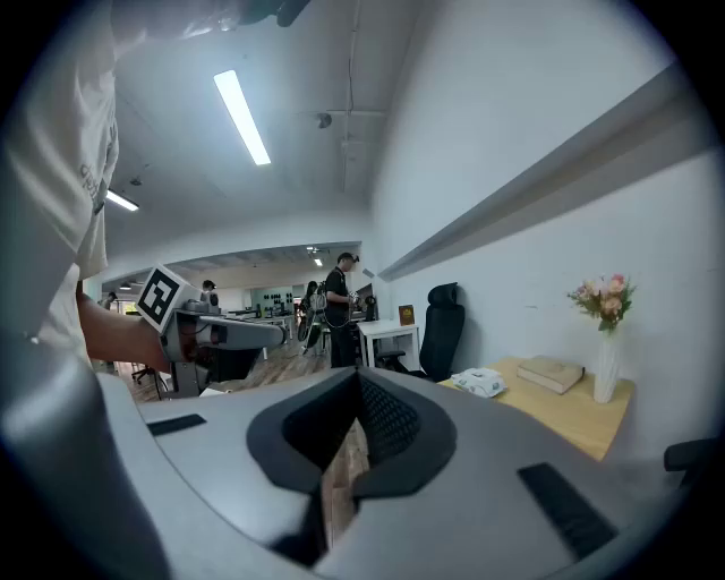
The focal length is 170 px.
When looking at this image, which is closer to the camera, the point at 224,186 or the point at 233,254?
the point at 224,186

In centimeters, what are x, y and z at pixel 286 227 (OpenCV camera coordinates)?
(-139.0, -111.1, 294.1)

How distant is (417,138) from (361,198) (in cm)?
216.4

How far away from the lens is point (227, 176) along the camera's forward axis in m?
2.159

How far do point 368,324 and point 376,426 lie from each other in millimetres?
2350

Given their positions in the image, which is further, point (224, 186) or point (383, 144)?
point (224, 186)

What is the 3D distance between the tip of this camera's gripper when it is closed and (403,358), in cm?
247.8

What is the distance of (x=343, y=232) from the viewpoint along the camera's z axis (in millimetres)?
3021

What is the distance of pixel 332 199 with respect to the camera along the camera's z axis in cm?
303.5

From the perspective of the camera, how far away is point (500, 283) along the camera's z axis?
2.520 ft

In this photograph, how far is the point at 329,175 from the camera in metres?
2.674

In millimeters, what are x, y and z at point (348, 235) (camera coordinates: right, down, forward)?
(-230, -941, 3025)

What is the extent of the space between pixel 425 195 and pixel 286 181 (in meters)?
2.659

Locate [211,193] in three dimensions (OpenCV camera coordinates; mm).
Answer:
(-2884, -1809, 2426)

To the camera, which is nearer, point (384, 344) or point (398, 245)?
point (398, 245)

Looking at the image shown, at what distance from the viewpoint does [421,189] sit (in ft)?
3.775

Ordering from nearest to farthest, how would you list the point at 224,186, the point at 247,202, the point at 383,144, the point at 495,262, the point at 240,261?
the point at 495,262, the point at 383,144, the point at 224,186, the point at 247,202, the point at 240,261

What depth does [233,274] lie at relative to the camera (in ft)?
13.814

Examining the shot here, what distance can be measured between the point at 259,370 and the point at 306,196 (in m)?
3.495

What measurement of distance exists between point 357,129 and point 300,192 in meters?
1.705

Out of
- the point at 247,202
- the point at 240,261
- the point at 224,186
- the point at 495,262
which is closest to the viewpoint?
the point at 495,262

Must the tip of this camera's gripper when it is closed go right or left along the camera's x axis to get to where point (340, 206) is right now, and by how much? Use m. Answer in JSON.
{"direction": "left", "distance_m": 0.381}

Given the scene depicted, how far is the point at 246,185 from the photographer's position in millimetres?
2523

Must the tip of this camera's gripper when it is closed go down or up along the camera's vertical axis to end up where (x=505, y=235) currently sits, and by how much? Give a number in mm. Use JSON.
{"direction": "up", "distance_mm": 314}

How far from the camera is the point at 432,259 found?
56.86 inches

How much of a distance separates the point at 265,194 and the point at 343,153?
186.3 centimetres

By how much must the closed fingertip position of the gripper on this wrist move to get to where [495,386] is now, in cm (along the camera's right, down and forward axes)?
(47.6, 29.6, 35.1)
